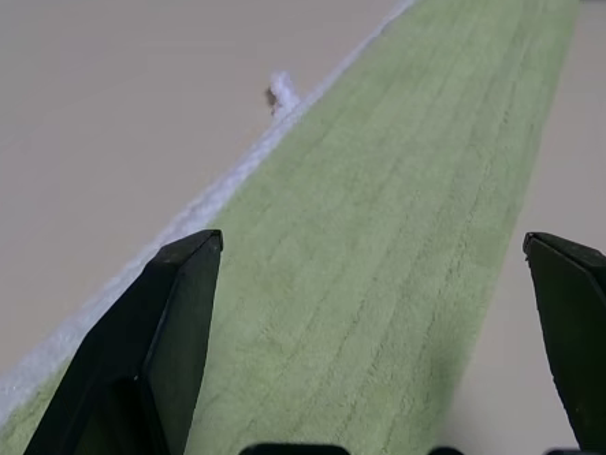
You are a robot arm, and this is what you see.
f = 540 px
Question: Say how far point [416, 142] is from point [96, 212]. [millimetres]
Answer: I get 134 mm.

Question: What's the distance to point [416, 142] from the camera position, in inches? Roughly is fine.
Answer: About 9 in.

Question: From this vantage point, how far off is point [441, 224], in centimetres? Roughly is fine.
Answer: The depth is 21 cm.

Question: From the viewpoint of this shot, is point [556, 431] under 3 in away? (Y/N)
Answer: N

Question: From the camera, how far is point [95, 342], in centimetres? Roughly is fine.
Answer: 8 cm or so.

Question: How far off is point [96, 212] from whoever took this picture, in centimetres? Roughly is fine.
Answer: That's 21 cm.

